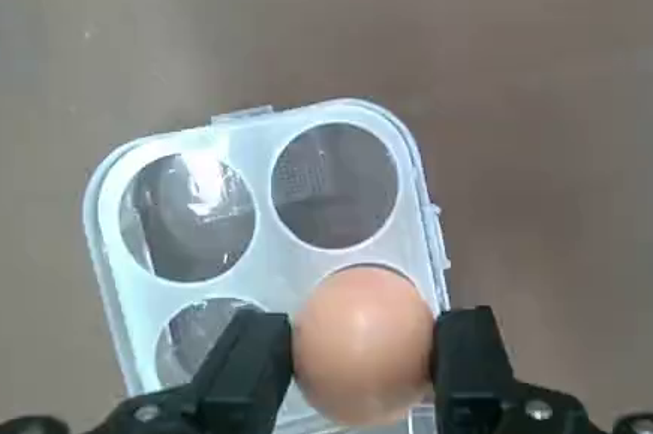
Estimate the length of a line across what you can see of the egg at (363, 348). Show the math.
Physical size ≈ 3.4 cm
Edge pixels: (363, 265), (363, 424)
Size in pixels = 424 - 265 = 159 px
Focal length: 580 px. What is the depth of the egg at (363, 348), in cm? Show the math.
Depth = focal length × physical size / size in pixels = 580 × 3.4 / 159 = 12.4 cm
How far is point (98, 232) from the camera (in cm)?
17.0
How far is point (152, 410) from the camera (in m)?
0.10
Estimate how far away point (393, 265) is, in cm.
18.7
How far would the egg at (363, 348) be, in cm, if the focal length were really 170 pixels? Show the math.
Depth = focal length × physical size / size in pixels = 170 × 3.4 / 159 = 3.6 cm
